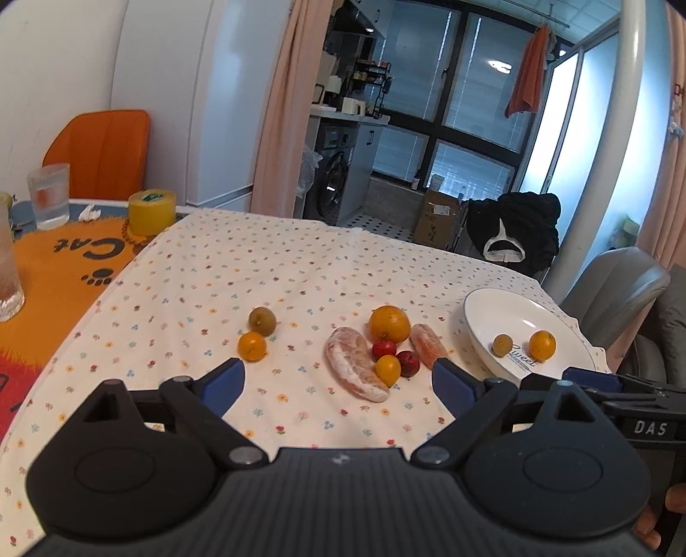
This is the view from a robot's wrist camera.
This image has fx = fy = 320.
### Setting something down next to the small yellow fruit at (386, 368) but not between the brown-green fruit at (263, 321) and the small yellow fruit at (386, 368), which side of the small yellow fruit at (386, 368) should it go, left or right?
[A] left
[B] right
[B]

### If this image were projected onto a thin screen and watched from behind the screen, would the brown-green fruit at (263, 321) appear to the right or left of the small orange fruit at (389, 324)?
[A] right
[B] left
[A]

